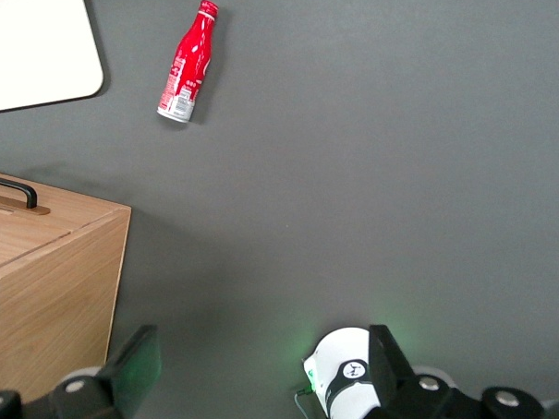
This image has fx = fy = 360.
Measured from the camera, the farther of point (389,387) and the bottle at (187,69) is the bottle at (187,69).
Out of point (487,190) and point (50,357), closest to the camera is point (50,357).
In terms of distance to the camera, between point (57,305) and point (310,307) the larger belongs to point (310,307).
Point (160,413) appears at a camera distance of 74.9 cm.
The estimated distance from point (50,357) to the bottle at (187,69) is 45.4 cm.
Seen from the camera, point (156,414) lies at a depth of 75.0 cm.
